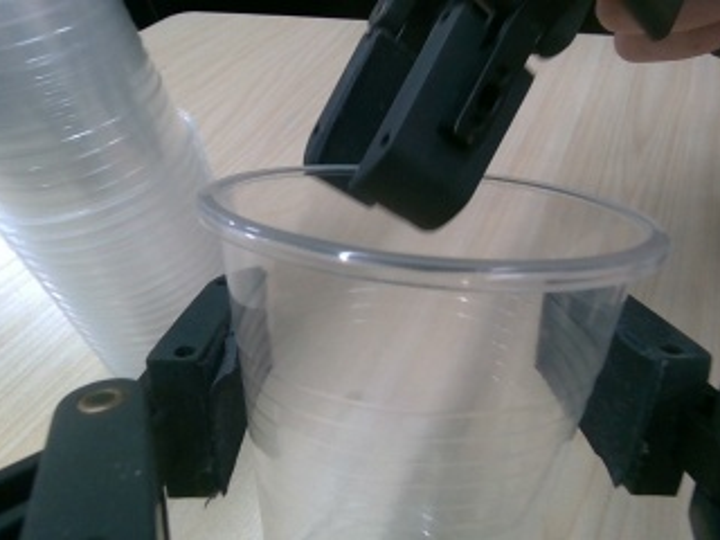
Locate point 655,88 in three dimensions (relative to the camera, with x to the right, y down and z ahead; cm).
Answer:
(21.2, -13.0, 34.8)

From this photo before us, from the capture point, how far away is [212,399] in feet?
0.236

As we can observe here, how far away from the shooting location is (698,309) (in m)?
0.208

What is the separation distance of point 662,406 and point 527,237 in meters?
0.047

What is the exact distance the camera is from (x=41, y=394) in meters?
0.208

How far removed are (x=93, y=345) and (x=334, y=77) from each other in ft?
1.002

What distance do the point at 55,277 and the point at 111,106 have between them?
0.060 m

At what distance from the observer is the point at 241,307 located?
0.230ft

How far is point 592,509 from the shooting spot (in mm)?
156

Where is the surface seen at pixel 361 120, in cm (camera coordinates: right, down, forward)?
(0.0, -4.0, 12.9)

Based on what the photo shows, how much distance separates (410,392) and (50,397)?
204 mm

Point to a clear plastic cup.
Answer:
(421,372)

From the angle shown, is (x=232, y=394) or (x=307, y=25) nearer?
(x=232, y=394)

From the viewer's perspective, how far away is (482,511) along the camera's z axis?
0.071 metres

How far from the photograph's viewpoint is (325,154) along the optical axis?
0.112 m

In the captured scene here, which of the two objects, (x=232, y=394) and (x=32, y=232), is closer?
(x=232, y=394)

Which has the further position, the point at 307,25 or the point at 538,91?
the point at 307,25

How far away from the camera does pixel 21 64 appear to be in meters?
0.118
